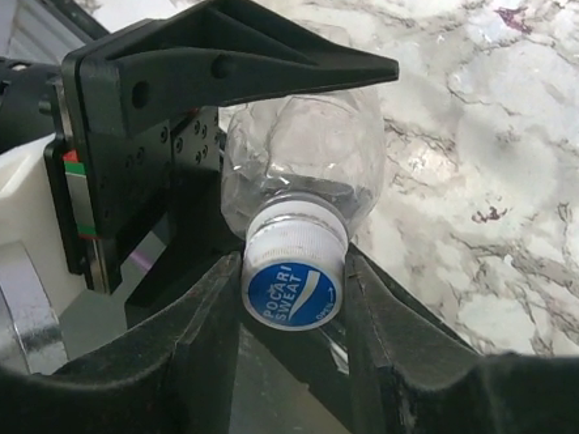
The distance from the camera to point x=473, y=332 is 38.3 centimeters.
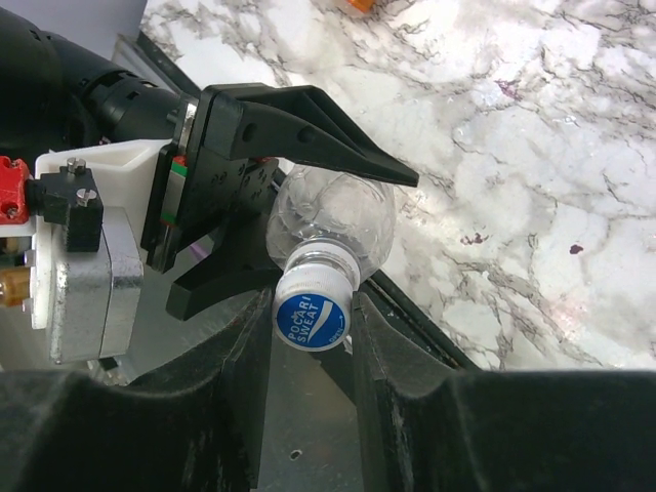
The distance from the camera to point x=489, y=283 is 37.3 centimeters.
